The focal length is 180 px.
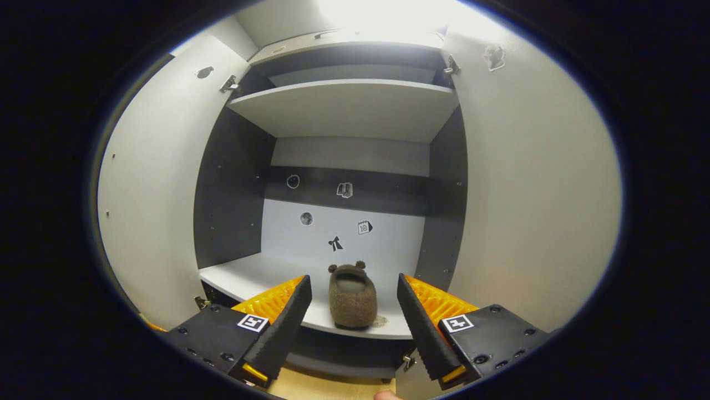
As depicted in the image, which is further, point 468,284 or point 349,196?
point 349,196

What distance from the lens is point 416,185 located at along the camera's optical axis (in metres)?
0.458

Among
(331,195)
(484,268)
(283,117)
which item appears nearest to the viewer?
(484,268)

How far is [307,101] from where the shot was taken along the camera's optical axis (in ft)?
0.999

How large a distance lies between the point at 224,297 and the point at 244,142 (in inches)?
18.26

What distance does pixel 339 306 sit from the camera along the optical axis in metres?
0.201

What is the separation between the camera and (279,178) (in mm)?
512

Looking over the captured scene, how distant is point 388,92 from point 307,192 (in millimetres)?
365

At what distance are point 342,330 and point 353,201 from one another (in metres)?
0.354

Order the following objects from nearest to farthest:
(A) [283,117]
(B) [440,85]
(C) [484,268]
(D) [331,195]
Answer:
(C) [484,268] → (B) [440,85] → (A) [283,117] → (D) [331,195]

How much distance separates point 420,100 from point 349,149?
0.884 ft

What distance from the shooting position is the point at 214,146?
276 mm

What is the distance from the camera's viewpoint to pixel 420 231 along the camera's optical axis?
1.480 ft

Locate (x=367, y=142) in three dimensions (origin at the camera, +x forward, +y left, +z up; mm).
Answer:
(484, -32, 202)

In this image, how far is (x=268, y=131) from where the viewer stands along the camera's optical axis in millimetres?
458

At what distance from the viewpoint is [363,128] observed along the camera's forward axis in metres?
0.421

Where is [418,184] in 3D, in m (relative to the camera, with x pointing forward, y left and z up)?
(0.458, -0.168, 0.062)

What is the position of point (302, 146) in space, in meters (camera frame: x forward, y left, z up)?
(0.509, 0.168, 0.202)

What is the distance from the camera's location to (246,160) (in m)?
0.400

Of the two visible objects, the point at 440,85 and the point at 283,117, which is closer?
the point at 440,85

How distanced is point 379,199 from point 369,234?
109 mm

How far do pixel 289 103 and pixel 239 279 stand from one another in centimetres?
45.0

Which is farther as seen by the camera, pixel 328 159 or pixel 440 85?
pixel 328 159
